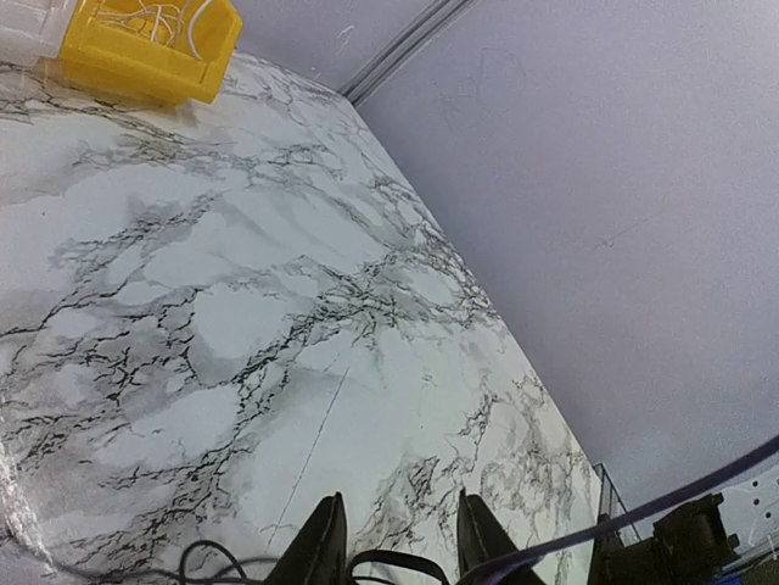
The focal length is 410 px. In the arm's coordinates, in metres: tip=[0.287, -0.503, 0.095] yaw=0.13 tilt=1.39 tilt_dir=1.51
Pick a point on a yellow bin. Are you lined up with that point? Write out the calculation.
Yellow bin: at (110, 54)
Going straight down, the gripper lands at: (242, 556)
Gap right in the picture ≈ -0.195 m
Gap up in the picture ≈ 0.192 m
Picture right, in the arm's axes = (cos(yaw), sin(yaw)) = (cos(0.13), sin(0.13)) = (0.992, 0.130)
Picture up, in the arm's axes = (-sin(yaw), cos(yaw)) = (-0.130, 0.992)
Move = gap right × picture right + gap up × picture up = -0.195 × (0.992, 0.130) + 0.192 × (-0.130, 0.992) = (-0.218, 0.165) m
Goal = tip + move = (0.287, -0.503) + (-0.218, 0.165) = (0.069, -0.338) m
Distance to move = √((-0.218)² + 0.165²) = 0.273 m
Lined up (within 0.02 m)? 0.273 ≥ 0.02, so no
